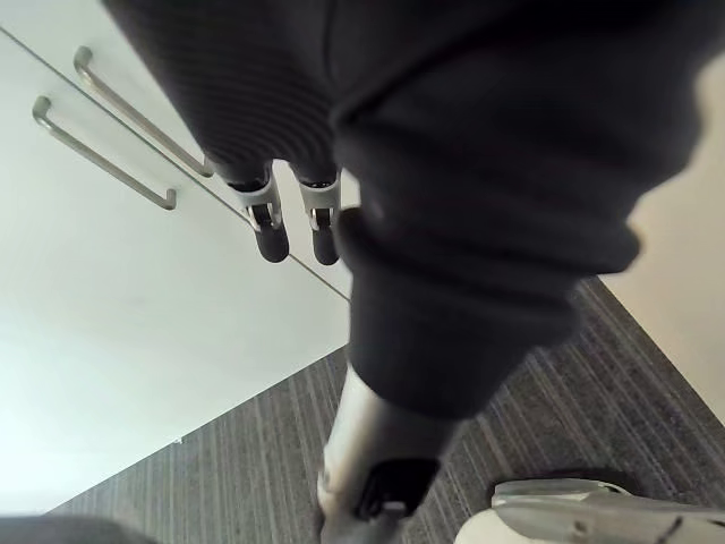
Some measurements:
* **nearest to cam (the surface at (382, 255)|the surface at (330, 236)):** surface at (382, 255)
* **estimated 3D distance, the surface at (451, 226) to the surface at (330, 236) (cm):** 11
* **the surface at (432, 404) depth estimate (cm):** 7
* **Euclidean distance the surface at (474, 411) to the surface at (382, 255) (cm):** 4
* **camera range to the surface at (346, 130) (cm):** 7
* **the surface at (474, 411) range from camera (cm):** 8
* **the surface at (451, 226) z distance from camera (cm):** 6
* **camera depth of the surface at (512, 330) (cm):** 7
